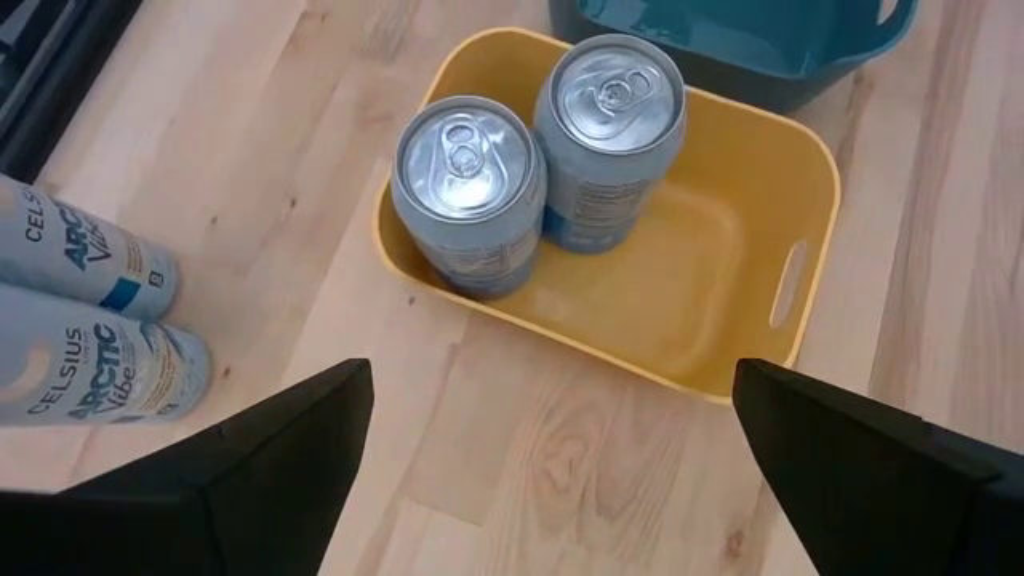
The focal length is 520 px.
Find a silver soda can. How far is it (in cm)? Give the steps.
Position in the image: (610, 112)
Opposite edges: (540, 143), (680, 143)
Size in the image = 680 − 540 = 140 px
Actual size ≈ 5.7 cm
Depth = focal length × actual size / size in the image = 520 × 5.7 / 140 = 21.2 cm
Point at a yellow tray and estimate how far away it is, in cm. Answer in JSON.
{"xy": [677, 304], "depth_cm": 31.3}
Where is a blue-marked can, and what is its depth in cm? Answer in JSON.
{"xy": [72, 256], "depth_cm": 24.0}
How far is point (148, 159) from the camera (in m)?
0.338
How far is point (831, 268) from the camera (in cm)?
31.7
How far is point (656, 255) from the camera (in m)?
0.320
